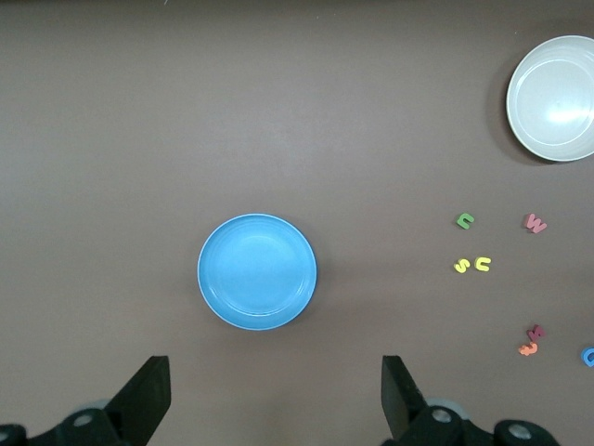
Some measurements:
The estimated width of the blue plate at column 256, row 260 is 197 mm.
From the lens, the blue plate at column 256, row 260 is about 616 mm away.
